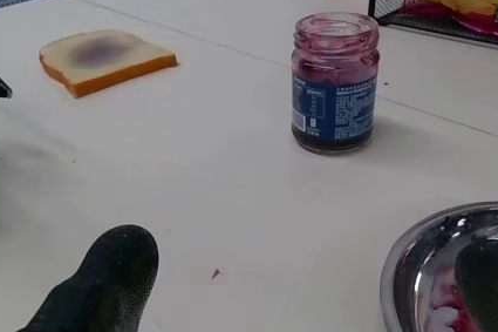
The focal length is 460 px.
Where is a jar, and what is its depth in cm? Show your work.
Pixel: (336, 55)
Edge pixels: (335, 13), (335, 151)
Size in the image = 151 - 13 = 138 px
Physical size ≈ 9.0 cm
Distance from the camera = focal length * physical size / size in the image = 460 * 9.0 / 138 = 30.0 cm
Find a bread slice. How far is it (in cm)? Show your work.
Pixel: (91, 61)
Edge pixels: (50, 75), (148, 42)
Size in the image = sqrt((148 - 50)^2 + (75 - 42)^2) = 103 px
Physical size ≈ 10.3 cm
Distance from the camera = focal length * physical size / size in the image = 460 * 10.3 / 103 = 46.0 cm
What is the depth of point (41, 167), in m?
0.32
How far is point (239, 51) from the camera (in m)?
0.48
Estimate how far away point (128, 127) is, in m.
0.36
